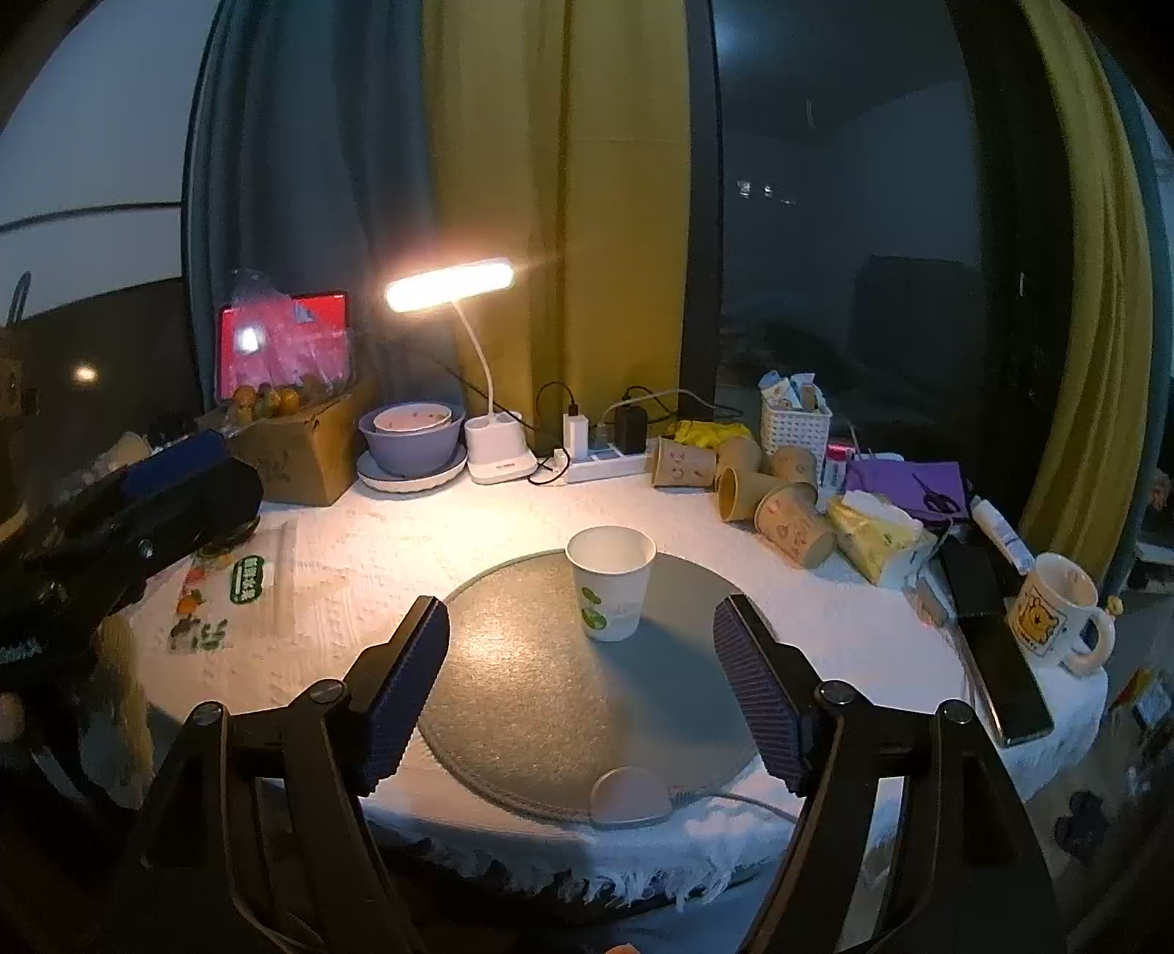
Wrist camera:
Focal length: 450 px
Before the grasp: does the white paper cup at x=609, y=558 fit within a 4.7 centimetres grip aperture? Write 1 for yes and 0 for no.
0
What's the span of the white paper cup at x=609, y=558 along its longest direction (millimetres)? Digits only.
99
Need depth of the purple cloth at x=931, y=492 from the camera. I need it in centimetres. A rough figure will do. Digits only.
52
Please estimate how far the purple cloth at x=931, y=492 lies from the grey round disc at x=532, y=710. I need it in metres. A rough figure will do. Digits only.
0.61
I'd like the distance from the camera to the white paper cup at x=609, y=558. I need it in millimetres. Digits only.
390
